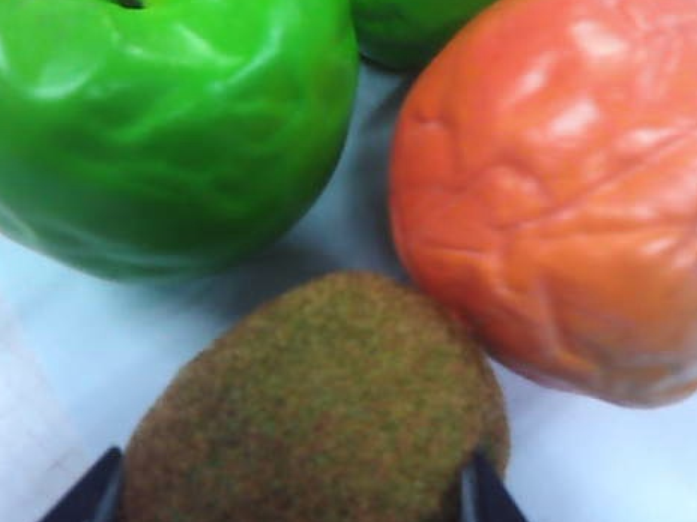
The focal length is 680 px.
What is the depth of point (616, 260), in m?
0.09
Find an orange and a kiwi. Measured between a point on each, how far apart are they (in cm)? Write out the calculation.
Orange: pixel (609, 158), depth ≈ 9.3 cm
Kiwi: pixel (322, 431), depth ≈ 9.1 cm
Gap across the image ≈ 5.3 cm
Depth gap = 9.3 − 9.1 = 0.2 cm
Distance = √(gap across the image² + depth gap²) = √(5.3² + 0.2²) = 5.3 cm
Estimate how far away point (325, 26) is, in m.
0.11
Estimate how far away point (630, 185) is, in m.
0.09
